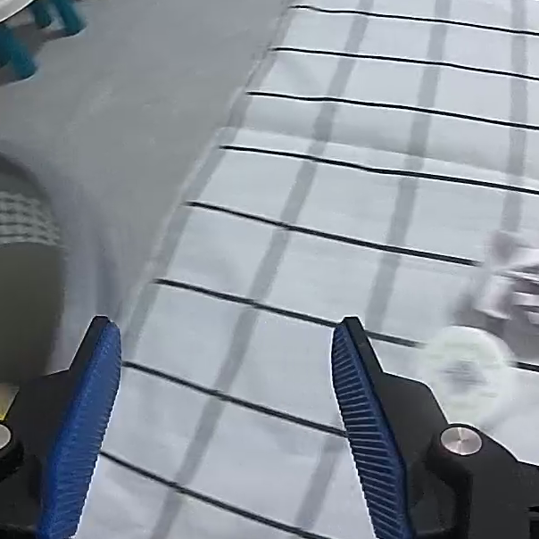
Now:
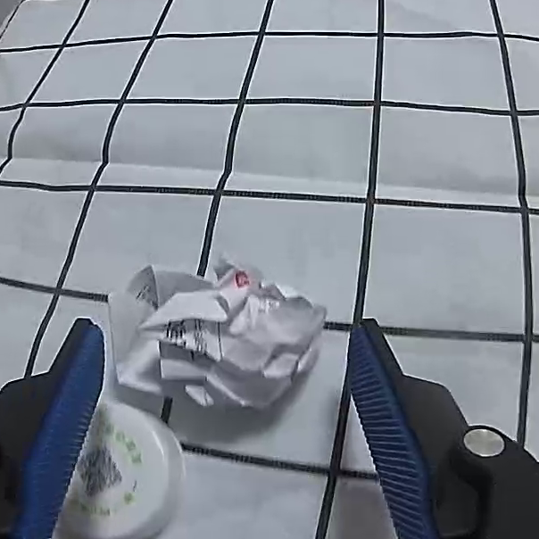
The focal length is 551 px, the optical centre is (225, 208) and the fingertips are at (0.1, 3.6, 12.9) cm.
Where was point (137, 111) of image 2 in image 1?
[434, 119]
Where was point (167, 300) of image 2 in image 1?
[513, 253]
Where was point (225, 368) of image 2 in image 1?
out of view
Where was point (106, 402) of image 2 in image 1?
[462, 327]
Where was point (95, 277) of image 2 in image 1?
[424, 240]
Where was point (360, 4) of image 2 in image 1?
out of view
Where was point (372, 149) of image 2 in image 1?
out of view
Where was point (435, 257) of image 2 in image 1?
out of view
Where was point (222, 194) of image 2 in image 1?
[514, 189]
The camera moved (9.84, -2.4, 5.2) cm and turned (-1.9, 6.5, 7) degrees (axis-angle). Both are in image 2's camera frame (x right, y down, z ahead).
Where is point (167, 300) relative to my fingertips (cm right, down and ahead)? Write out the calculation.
Same point in image 1: (513, 253)
Lens distortion: too large to triangulate
Depth ≈ 13.8 cm
Right of the camera = (x - centre x) · depth / focal length = (167 - 225) · 13.8 / 551 = -1.5 cm
Down from the camera = (y - centre y) · depth / focal length = (300 - 208) · 13.8 / 551 = 2.3 cm
From the fingertips = (right, down, depth) - fingertips = (-1.5, 2.3, 13.8) - (0.1, 3.6, 12.9) = (-1.6, -1.3, 0.9) cm
Would the fingertips close on that exact spot? maybe
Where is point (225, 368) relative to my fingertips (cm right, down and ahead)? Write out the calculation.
Same point in image 1: out of view, so can't triangulate
Depth ≈ 12.2 cm
Right of the camera ≈ 0.0 cm
Down from the camera ≈ 3.7 cm
From the fingertips = (right, down, depth) - fingertips = (0.0, 3.7, 12.2) - (0.1, 3.6, 12.9) = (-0.1, 0.1, -0.7) cm
Would the fingertips close on that exact spot? yes
